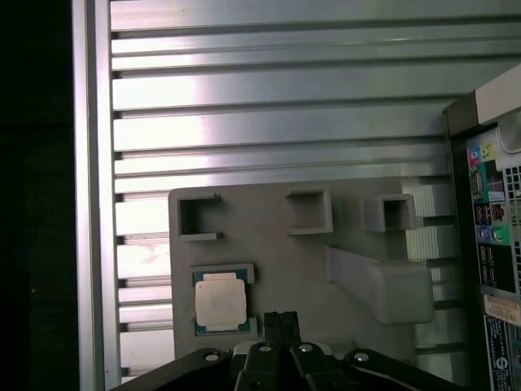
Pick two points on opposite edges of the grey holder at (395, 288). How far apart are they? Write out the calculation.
Physical size ≈ 2.9 cm
Opposite edges: (375, 316), (384, 260)
Size in the image = √((384 - 375)² + (316 - 260)²) = 57 px
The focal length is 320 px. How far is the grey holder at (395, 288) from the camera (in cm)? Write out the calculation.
Distance from the camera = focal length × physical size / size in the image = 320 × 2.9 / 57 = 16.3 cm
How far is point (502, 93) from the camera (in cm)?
23.1
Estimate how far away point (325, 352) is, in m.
0.12
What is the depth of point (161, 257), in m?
0.30
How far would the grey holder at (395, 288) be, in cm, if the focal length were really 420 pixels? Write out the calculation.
Distance from the camera = focal length × physical size / size in the image = 420 × 2.9 / 57 = 21.4 cm
